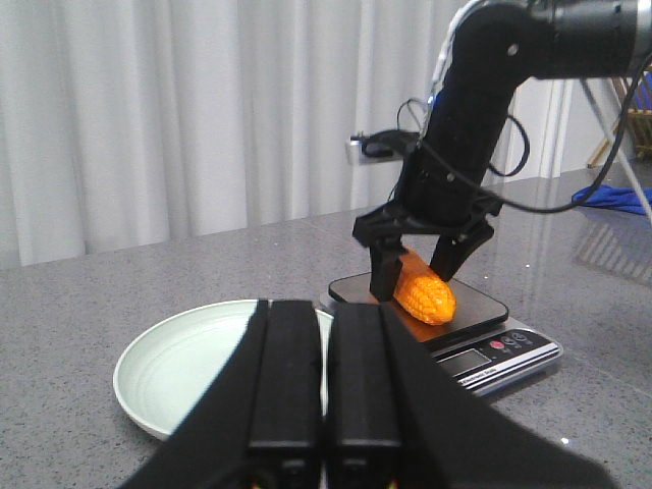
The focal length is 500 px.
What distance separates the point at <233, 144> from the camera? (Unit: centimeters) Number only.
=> 76.6
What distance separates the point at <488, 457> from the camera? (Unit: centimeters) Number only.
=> 6.2
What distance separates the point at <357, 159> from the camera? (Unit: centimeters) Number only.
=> 39.9
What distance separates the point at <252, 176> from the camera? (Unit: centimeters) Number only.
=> 81.4
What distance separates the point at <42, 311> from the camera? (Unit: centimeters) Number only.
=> 54.2
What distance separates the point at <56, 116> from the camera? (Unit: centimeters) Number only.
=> 63.7
